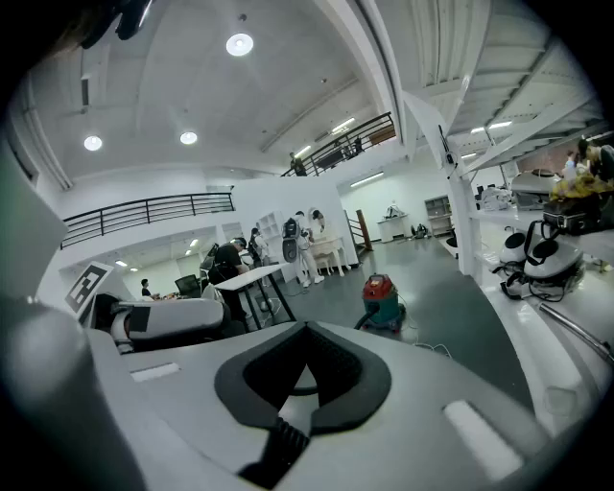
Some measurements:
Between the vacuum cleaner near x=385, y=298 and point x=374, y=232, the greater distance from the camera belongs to point x=374, y=232.
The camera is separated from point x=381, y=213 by 4.9 m.
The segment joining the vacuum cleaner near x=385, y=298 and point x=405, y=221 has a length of 4.5 m.
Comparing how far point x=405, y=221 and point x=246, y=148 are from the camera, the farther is point x=246, y=148.
